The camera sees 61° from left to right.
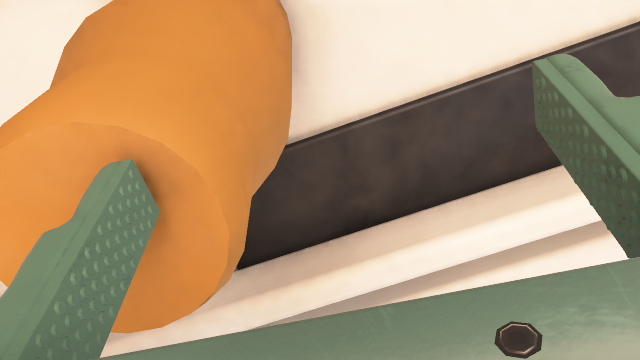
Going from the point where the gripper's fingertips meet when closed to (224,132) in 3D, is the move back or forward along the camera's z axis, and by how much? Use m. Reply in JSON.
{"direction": "forward", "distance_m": 0.038}

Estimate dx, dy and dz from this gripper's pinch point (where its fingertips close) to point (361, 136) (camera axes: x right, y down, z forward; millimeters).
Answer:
(32, -26, 303)

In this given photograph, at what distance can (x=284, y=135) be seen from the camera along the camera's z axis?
0.918ft

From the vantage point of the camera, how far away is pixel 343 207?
485 millimetres

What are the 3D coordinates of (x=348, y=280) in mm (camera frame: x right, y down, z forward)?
(23, 81, 436)

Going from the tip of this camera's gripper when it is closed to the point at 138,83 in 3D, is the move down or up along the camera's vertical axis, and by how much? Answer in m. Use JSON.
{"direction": "up", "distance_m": 0.021}

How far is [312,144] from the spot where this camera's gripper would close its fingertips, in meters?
0.305

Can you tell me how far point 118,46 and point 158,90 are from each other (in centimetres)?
4.9

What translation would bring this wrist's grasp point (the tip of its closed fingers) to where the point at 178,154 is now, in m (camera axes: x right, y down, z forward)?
(-0.045, 0.003, 0.010)

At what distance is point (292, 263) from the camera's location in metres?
0.470

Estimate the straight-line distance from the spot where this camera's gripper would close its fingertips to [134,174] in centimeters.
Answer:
5.6

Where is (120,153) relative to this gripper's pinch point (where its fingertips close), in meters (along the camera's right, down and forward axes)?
(-0.062, 0.003, 0.009)

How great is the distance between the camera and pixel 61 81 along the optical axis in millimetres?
196

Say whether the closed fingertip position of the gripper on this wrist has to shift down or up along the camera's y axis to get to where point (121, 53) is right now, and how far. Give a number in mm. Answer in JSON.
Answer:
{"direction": "up", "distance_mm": 38}

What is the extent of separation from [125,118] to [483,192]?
14.23 inches

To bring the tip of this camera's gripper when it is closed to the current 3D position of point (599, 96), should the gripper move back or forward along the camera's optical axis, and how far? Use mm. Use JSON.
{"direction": "back", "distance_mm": 37}

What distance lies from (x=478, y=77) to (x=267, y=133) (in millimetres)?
262

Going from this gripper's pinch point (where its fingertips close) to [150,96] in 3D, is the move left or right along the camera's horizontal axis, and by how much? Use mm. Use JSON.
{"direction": "left", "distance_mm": 57}

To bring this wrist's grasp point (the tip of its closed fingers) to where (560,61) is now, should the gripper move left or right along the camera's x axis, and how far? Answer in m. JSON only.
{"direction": "right", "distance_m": 0.056}

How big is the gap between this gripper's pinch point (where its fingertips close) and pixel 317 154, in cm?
30.8
